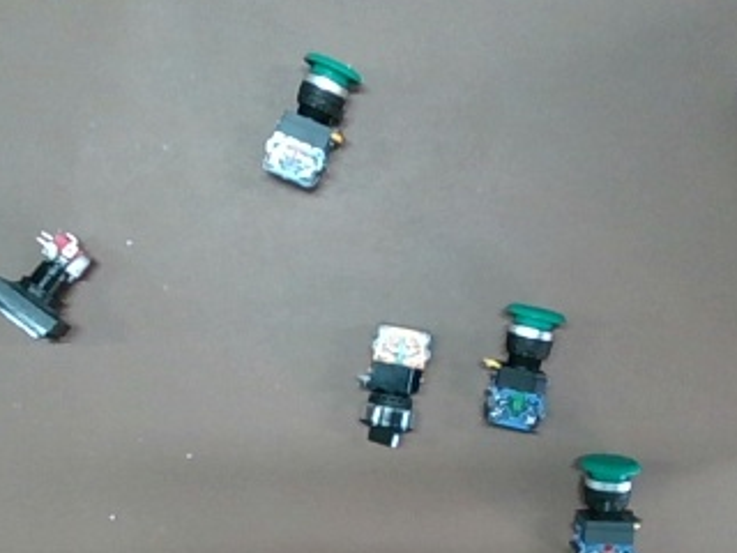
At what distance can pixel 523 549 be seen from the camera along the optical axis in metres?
0.579

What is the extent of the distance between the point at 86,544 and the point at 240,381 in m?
0.153

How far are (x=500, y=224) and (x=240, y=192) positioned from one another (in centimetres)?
16.9

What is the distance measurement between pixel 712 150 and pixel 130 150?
37.5cm

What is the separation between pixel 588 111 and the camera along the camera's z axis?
23.08 inches

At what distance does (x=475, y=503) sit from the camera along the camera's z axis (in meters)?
0.580

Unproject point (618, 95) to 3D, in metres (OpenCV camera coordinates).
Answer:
(0.159, -0.114, 0.586)

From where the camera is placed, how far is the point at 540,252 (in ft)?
1.916

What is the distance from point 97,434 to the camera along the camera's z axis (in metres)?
0.581

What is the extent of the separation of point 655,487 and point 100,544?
1.221 ft

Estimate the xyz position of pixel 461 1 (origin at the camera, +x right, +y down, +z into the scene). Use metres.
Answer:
(0.059, -0.173, 0.588)

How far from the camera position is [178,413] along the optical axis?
581 mm

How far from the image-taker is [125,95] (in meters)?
0.586

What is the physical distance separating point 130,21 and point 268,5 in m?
0.089

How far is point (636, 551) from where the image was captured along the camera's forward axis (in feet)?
1.900

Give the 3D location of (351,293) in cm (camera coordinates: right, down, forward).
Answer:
(-1.1, 1.3, 58.3)

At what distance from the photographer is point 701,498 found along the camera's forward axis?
1.903 ft

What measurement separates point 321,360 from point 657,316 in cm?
22.1
